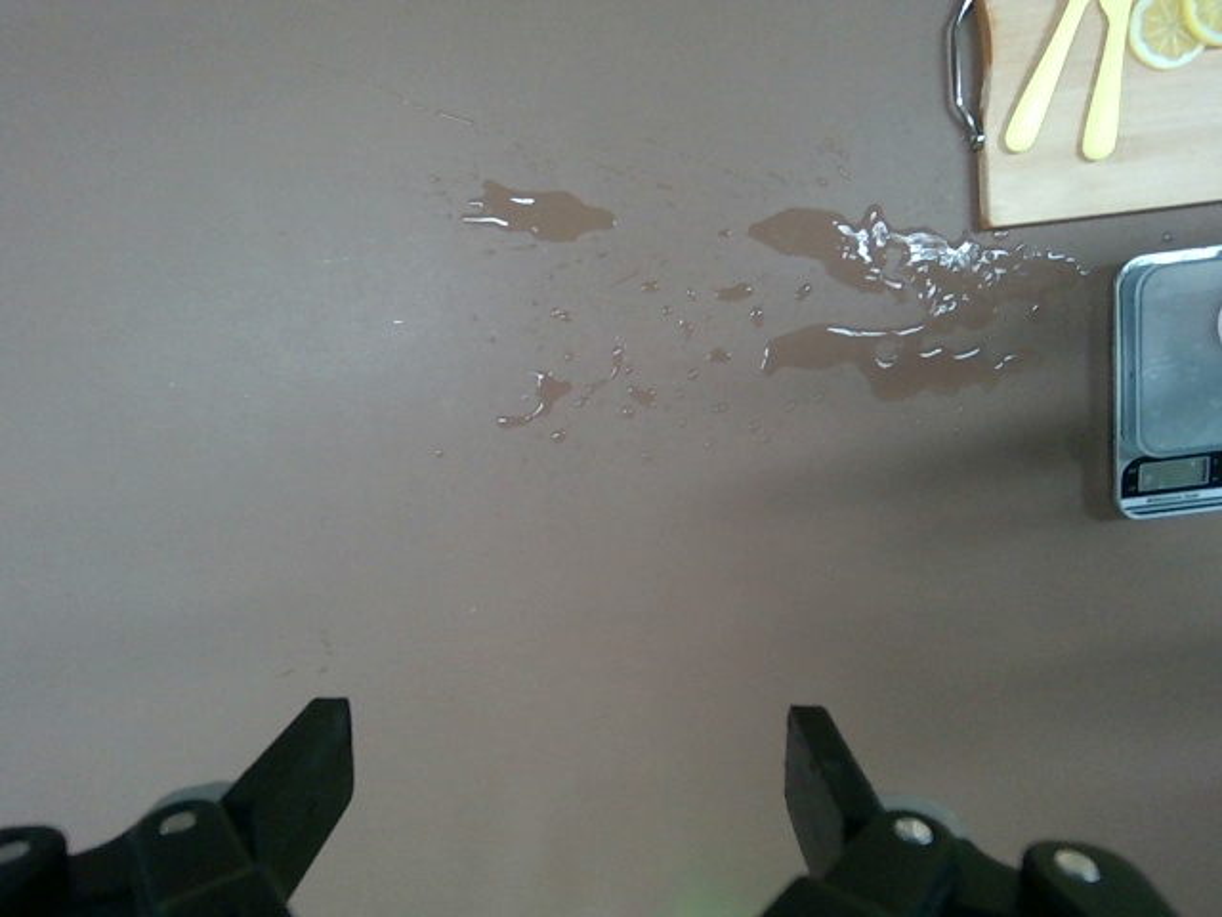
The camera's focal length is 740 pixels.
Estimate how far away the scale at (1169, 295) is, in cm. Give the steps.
Physical span ≈ 20.1 cm
Edges: (1168, 253), (1168, 514)
Span in pixels = 514 - 253 = 261 px
Depth = focal length × physical span / span in pixels = 740 × 20.1 / 261 = 57.0 cm
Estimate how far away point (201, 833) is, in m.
0.103
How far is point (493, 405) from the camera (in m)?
0.585
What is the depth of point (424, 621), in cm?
61.6
